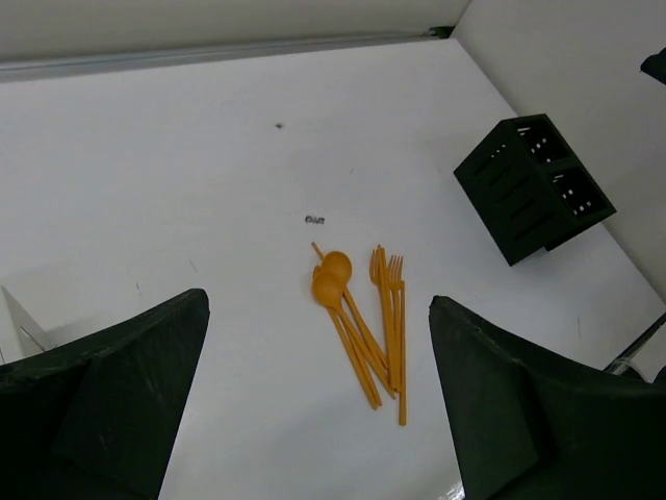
The point at (135, 27) and the point at (227, 144): distance, in centimeters? Digits only. 22.0
How far is the point at (549, 114) to the point at (120, 424), in centimeters? Digits only. 92.1
Is the point at (662, 397) at a shallower depth than the point at (465, 105)? True or false? true
What is the true 3D distance from the point at (465, 105) to the point at (152, 332), in centimeters? Digits only. 82.8
How far from the camera would you say the point at (120, 424) is, in centimeters? Digits only. 9.1
